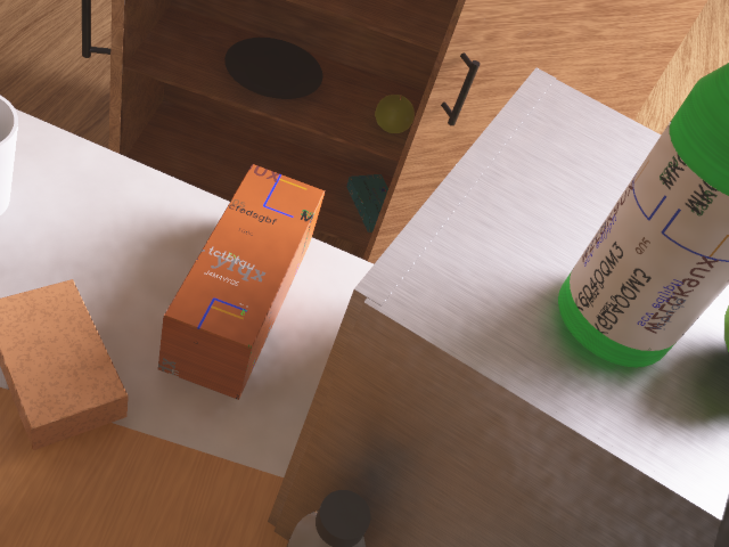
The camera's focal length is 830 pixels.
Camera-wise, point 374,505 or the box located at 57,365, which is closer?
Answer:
point 374,505
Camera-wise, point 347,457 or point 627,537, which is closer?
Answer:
point 627,537
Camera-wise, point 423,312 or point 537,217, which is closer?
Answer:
point 423,312
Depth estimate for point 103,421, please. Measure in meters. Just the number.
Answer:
0.630
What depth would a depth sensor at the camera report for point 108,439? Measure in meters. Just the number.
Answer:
0.629
